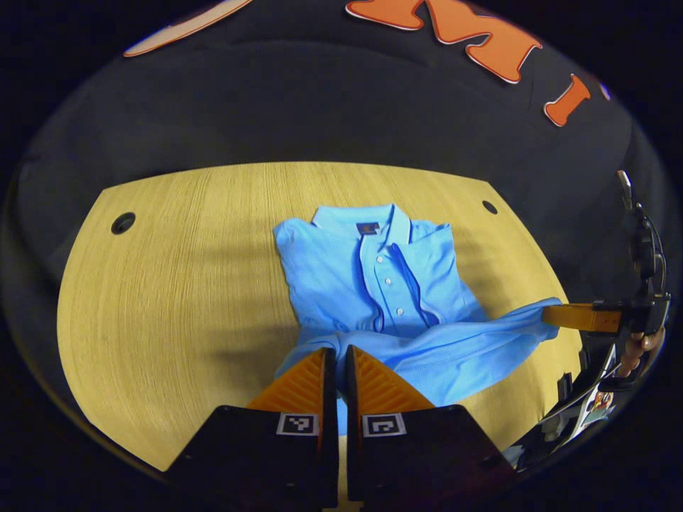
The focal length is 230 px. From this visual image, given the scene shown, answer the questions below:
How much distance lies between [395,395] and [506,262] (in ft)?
1.550

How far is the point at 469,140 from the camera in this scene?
1.360 ft

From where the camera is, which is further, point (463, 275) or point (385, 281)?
point (463, 275)

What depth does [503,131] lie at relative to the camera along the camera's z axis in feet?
1.120

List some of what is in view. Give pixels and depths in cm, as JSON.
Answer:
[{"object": "light blue polo shirt", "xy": [376, 284], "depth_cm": 30.8}, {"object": "round-cornered wooden table", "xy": [170, 312], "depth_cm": 21.9}]

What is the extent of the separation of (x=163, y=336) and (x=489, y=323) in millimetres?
377

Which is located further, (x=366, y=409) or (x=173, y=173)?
(x=173, y=173)

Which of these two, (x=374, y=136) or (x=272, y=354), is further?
(x=374, y=136)

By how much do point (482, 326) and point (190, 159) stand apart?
58.9 cm

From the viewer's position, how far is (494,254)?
0.415m

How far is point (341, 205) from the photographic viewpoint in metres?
0.407

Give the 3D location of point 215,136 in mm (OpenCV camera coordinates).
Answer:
(-239, -263, 329)

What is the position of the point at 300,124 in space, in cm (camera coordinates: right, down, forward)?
(-7.6, -28.3, 36.0)

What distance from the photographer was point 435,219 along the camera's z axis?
0.438 m

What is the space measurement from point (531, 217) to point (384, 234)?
0.576 m

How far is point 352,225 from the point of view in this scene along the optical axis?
0.370 meters

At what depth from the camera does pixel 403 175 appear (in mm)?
524

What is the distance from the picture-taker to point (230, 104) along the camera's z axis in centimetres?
26.9
